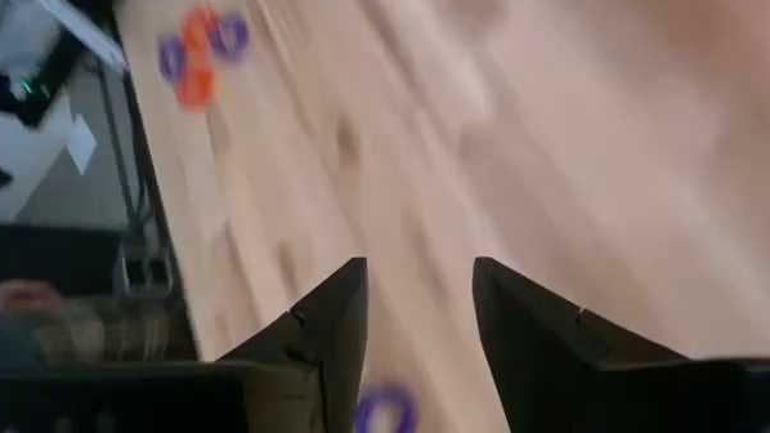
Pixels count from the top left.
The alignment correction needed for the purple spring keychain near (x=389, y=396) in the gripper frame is 9 millimeters left and 173 millimeters down.
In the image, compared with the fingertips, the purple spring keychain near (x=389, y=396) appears lower.
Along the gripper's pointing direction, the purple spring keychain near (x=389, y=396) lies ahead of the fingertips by 130 millimeters.
